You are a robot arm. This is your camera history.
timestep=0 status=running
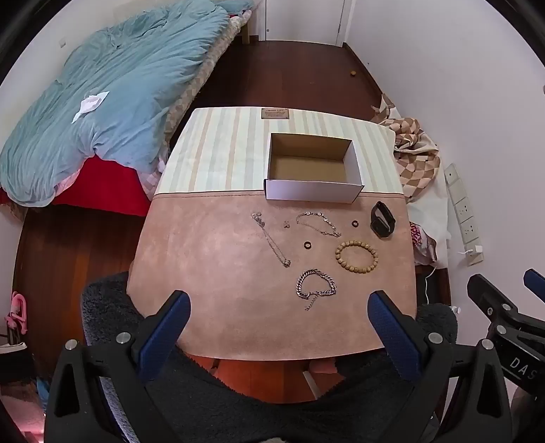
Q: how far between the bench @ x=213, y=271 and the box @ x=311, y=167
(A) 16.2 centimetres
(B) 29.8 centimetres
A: (B)
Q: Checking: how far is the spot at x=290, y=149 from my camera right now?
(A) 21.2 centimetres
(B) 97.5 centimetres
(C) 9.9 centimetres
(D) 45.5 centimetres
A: (D)
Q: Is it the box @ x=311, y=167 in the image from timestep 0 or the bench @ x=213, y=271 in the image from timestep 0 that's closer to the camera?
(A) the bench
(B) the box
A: (A)
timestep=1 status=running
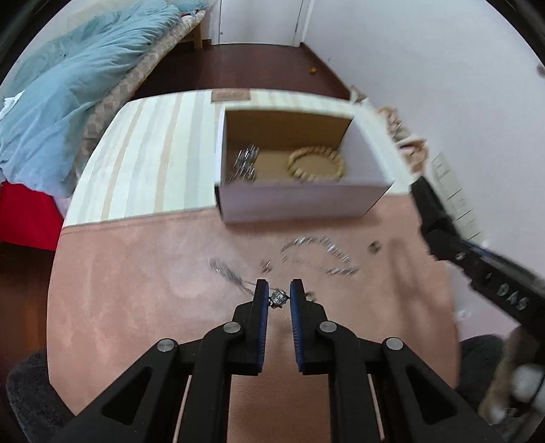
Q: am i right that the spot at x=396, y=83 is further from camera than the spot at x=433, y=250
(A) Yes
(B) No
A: (A)
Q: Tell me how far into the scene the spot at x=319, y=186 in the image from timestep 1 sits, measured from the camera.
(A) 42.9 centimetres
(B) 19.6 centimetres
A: (B)
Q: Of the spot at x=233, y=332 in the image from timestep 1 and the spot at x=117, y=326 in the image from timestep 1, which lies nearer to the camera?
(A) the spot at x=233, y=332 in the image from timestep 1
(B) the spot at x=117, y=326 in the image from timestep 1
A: (A)
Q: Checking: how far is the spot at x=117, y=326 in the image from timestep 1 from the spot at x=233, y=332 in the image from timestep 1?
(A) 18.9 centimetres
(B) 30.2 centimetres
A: (A)
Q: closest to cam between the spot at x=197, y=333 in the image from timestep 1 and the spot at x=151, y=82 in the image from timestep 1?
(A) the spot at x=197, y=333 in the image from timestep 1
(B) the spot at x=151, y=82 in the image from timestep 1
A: (A)
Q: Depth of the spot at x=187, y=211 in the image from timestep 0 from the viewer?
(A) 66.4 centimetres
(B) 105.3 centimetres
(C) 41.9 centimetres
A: (C)
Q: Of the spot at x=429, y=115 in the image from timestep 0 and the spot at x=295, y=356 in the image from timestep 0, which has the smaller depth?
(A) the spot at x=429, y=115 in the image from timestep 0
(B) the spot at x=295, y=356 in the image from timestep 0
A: (B)
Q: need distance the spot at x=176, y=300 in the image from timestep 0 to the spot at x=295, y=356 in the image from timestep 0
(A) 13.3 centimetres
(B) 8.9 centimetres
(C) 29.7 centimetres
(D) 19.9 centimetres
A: (C)
